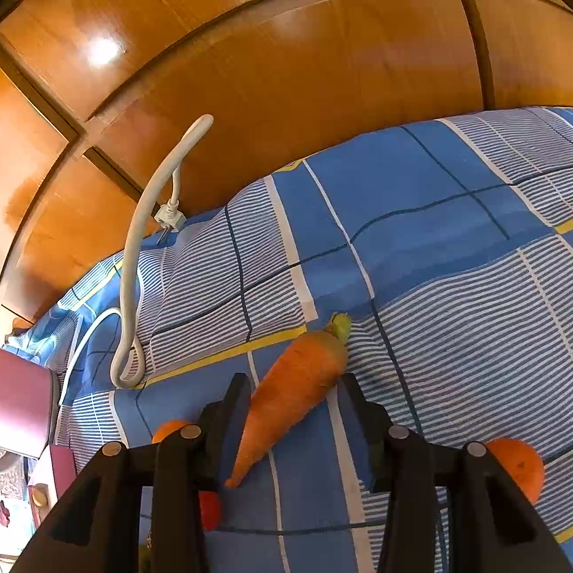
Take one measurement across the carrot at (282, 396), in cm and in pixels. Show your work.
Physical span: about 2.6 cm
Edges: (262, 380), (305, 415)
Span in the image = sqrt((305 - 262)^2 + (415 - 380)^2) = 55 px
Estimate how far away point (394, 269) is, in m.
0.14
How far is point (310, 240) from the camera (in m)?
0.17
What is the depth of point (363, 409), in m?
0.09
